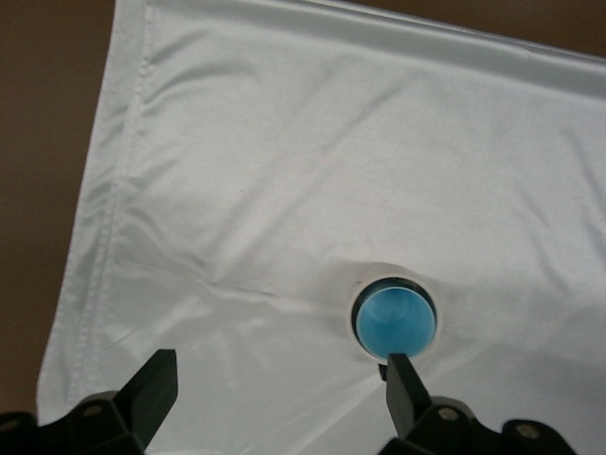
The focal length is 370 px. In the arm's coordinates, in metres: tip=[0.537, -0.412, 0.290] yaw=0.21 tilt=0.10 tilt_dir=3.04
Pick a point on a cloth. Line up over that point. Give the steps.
Cloth: pixel (285, 146)
Going straight down, the gripper lands at: (321, 268)
Error right in the image ≈ -0.042 m
Error up in the image ≈ 0.150 m
Image right, in the arm's axes = (cos(yaw), sin(yaw)) = (cos(0.21), sin(0.21)) = (0.978, 0.208)
Image up, in the arm's axes = (-sin(yaw), cos(yaw)) = (-0.208, 0.978)
Move = error right × image right + error up × image up = -0.042 × (0.978, 0.208) + 0.150 × (-0.208, 0.978) = (-0.072, 0.138) m
New position = tip + move = (0.537, -0.412) + (-0.072, 0.138) = (0.465, -0.274) m
Distance to move = √((-0.072)² + 0.138²) = 0.156 m
Lined up before the move (within 0.02 m)? 0.156 ≥ 0.02, so no
